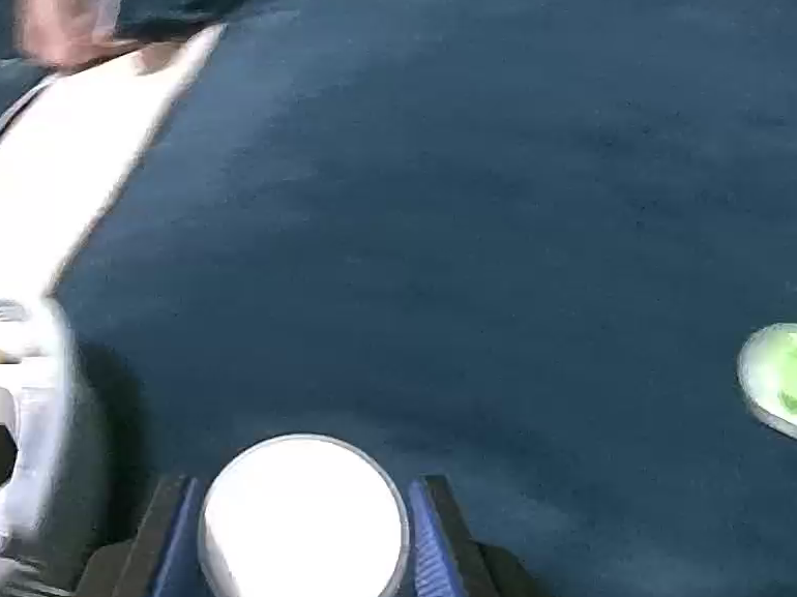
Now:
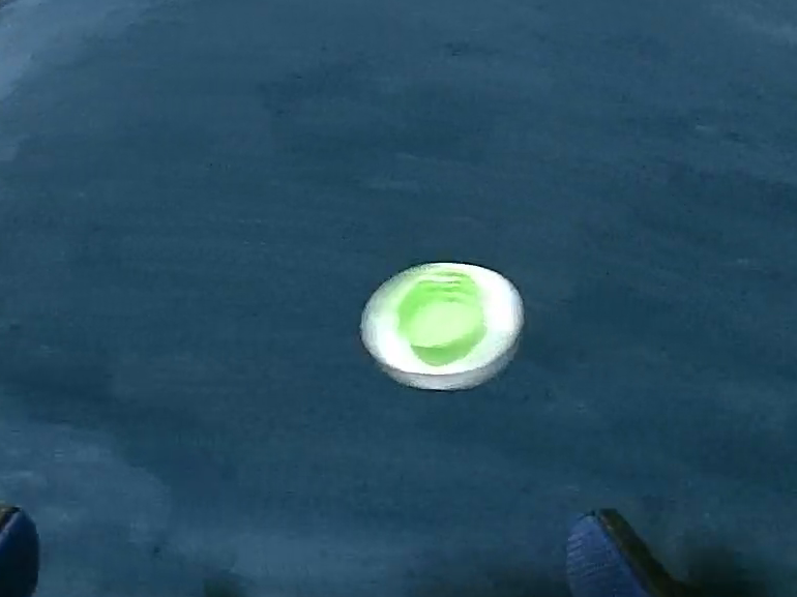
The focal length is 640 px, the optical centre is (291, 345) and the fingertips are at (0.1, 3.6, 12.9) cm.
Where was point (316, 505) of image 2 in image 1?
[702, 536]
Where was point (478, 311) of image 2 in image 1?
out of view
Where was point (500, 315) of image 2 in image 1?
out of view
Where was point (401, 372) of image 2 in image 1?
[780, 425]
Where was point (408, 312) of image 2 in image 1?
[780, 371]
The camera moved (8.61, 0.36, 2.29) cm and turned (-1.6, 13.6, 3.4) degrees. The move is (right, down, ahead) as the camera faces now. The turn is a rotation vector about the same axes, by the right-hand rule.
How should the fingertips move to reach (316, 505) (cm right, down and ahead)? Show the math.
Match in image 1: (702, 536)
Lens distortion: too large to triangulate
Estimated depth ≈ 17.4 cm
Right of the camera = (x - centre x) * depth / focal length = (316 - 291) * 17.4 / 640 = 0.7 cm
Down from the camera = (y - centre y) * depth / focal length = (505 - 345) * 17.4 / 640 = 4.3 cm
Offset = (right, down, depth) - fingertips = (0.7, 4.3, 17.4) - (0.1, 3.6, 12.9) = (0.6, 0.7, 4.5) cm
Between the fingers? no
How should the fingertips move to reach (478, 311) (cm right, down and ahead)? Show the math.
Match in image 1: out of view, so can't triangulate
Estimated depth ≈ 17.4 cm
Right of the camera ≈ 5.3 cm
Down from the camera ≈ -0.9 cm
Offset = (right, down, depth) - fingertips = (5.3, -0.9, 17.4) - (0.1, 3.6, 12.9) = (5.2, -4.5, 4.5) cm
Between the fingers? no
